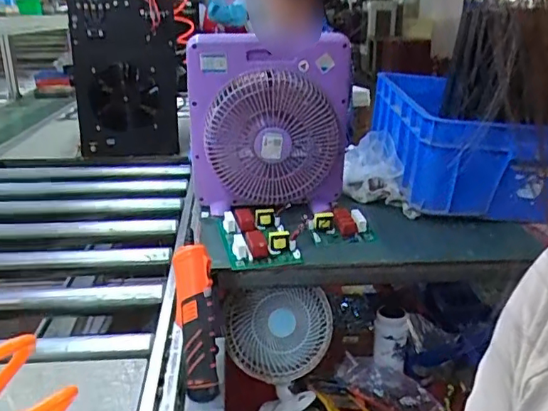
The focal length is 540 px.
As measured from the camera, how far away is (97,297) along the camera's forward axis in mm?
889

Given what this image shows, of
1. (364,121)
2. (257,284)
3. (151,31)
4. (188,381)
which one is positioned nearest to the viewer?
(188,381)

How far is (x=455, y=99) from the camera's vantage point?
1137 millimetres

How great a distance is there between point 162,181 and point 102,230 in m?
0.298

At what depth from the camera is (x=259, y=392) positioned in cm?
111.3

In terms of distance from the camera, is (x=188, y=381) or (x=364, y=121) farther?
(x=364, y=121)

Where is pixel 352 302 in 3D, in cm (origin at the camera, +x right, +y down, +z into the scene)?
(20.4, 25.2, 140.7)

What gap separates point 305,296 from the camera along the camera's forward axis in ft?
3.284

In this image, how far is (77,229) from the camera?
44.08 inches

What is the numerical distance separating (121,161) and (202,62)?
1.884 feet

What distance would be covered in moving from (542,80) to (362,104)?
4.206 feet

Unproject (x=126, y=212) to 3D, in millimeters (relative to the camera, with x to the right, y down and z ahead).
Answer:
(-338, 15, 1240)

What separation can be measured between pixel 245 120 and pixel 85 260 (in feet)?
1.299

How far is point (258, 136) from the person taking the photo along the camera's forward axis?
1.024 metres

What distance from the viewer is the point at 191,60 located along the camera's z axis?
3.443ft

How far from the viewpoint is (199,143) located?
3.504 ft

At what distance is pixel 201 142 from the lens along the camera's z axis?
1.065m

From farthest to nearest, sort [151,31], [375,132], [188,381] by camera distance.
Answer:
[151,31]
[375,132]
[188,381]

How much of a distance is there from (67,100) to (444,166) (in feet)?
5.267

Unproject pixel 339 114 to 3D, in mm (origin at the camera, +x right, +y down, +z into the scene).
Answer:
(128, -180, 1066)

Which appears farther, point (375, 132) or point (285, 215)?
point (375, 132)

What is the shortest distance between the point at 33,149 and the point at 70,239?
59.8 centimetres

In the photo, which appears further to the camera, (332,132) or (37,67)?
(37,67)
